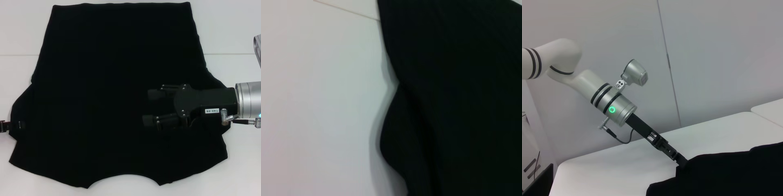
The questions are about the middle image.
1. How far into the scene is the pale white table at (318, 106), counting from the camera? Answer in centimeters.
Depth: 24.3 centimeters.
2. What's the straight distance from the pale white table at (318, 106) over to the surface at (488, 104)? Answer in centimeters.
Approximately 23.8 centimeters.
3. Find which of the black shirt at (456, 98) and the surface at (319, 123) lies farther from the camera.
Farther: the black shirt at (456, 98)
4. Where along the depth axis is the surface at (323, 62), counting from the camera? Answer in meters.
About 0.280 meters from the camera.
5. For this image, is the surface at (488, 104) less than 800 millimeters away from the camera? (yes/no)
Yes
